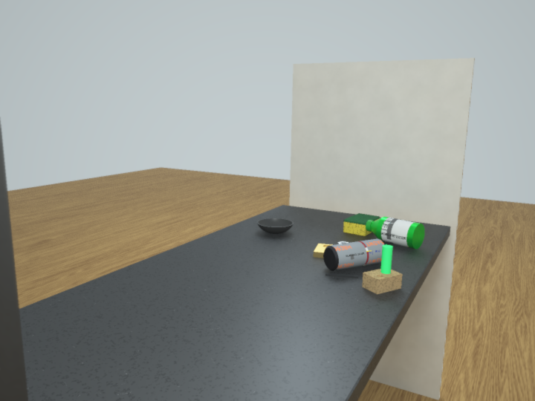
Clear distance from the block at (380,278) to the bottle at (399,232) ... 223 mm
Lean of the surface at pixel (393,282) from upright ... 0°
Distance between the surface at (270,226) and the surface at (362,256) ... 310 mm
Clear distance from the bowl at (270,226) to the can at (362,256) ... 238 mm
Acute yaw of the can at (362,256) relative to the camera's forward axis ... 63°
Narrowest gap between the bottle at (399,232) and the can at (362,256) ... 116 mm
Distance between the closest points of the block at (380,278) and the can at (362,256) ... 70 mm
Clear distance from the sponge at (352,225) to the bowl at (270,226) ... 137 mm
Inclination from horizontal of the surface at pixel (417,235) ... 89°
